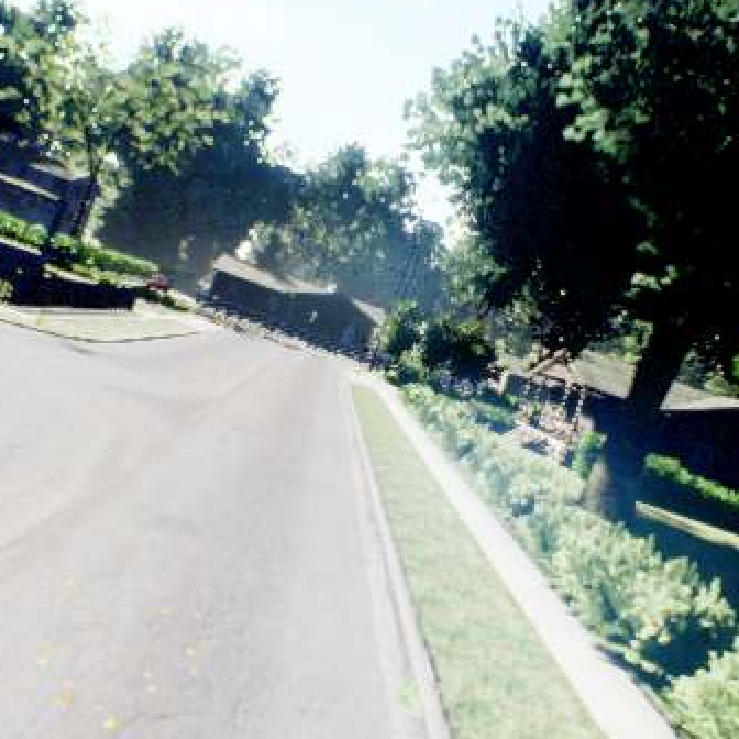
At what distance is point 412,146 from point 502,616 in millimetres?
20696

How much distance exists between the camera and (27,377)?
15.4m

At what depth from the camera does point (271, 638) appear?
24.1 ft

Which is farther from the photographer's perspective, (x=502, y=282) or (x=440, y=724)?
(x=502, y=282)

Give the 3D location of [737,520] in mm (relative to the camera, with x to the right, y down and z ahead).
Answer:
(18315, 7472, 33554)

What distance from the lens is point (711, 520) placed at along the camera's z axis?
110 feet

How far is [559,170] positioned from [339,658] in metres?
16.5

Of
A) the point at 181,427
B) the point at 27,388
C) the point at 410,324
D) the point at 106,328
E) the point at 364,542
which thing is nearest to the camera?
the point at 364,542

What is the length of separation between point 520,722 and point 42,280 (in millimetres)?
24760

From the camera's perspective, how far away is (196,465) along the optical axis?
13.0 metres

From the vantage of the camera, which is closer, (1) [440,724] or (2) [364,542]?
(1) [440,724]

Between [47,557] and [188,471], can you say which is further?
[188,471]

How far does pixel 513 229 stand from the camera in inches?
876

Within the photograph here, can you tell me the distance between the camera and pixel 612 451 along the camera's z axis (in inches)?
929

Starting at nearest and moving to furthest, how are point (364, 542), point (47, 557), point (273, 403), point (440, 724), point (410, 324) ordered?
point (440, 724) < point (47, 557) < point (364, 542) < point (273, 403) < point (410, 324)

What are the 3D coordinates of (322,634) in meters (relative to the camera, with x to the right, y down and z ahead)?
(-0.49, 2.91, 7.84)

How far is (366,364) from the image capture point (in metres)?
76.4

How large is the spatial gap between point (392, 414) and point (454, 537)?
743 inches

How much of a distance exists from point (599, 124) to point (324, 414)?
13.3 metres

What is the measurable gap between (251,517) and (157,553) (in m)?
2.58

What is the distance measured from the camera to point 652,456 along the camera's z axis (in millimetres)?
34773

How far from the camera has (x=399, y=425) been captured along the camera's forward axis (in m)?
29.0

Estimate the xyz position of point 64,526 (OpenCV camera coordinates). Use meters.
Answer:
(-3.47, 1.81, 8.44)
